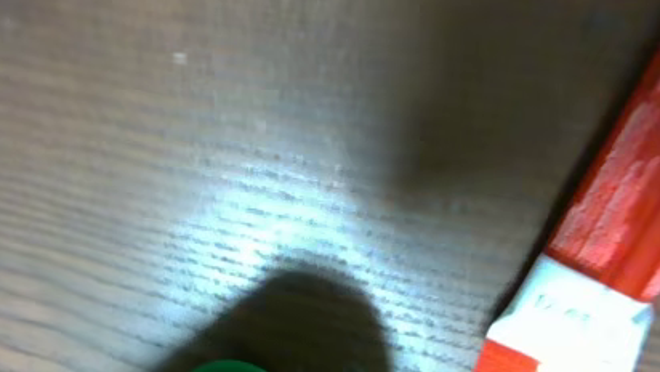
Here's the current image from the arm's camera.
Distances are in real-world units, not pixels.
Can you measure the spot at (194, 4) to the spot at (385, 113)? No need to be exact.
5 cm

Tell me the distance from the viewpoint to the spot at (657, 299). No need to be exact.
12 cm

Give me the range from the camera to the spot at (385, 113). No need to be exact.
13 cm

Say whether the spot at (58, 178) is located less than 20 cm from the camera that shot this. (yes/no)
yes

Camera-to-spot at (303, 246) range? No need to be exact.
14 cm

